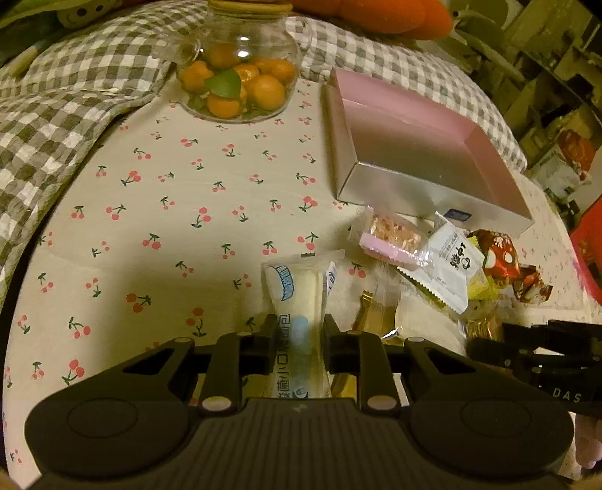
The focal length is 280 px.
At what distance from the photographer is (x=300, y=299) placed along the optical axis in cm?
14.1

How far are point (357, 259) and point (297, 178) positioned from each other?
8.8 centimetres

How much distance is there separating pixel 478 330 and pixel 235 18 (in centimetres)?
33.4

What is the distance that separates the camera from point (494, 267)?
208mm

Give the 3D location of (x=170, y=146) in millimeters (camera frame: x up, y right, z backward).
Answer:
(99, -116, -223)

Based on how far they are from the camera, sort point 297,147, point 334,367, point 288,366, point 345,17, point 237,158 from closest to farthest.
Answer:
point 334,367 → point 288,366 → point 237,158 → point 297,147 → point 345,17

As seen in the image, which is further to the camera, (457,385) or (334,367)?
(334,367)

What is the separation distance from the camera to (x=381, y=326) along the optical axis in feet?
0.57

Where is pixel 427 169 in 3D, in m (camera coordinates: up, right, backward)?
(0.102, 0.154, -0.296)

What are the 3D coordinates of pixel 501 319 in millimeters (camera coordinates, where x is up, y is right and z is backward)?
(-54, 172, -186)

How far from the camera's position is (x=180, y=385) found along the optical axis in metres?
0.07

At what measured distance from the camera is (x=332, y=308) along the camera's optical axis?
7.36 inches

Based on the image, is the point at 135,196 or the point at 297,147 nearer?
the point at 135,196

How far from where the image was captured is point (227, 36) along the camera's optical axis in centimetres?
19.4

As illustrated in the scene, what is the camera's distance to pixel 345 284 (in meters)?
0.20

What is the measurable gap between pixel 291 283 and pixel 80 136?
20.1 centimetres

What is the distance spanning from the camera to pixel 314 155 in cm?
26.0

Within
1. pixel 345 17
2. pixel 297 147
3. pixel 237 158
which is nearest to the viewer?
pixel 237 158

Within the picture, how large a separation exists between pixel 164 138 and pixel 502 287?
0.35m

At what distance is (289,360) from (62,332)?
0.14 meters

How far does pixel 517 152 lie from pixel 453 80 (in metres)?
0.20

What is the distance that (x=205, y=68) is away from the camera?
0.22 metres

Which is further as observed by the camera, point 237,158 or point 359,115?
point 359,115
